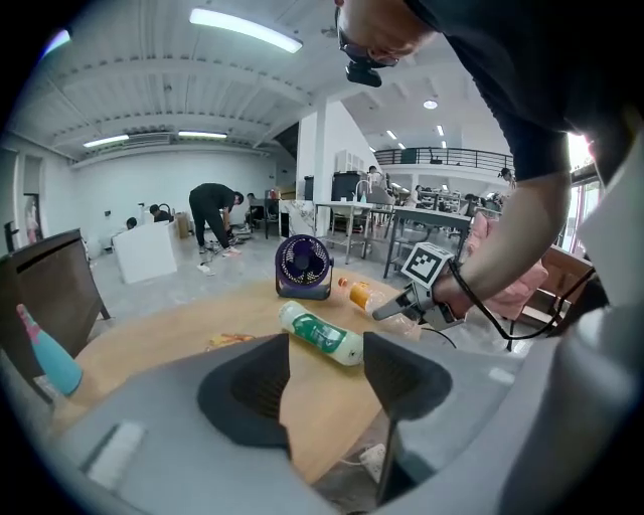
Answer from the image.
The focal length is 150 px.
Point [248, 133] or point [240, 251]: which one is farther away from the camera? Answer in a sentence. It's point [248, 133].
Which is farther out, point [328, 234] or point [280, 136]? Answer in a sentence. Point [280, 136] sits farther back.
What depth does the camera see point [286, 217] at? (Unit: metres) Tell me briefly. Somewhere near 2.46 metres.
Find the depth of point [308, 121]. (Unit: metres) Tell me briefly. Looks like 2.64 metres.
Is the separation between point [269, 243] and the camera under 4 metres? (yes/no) yes
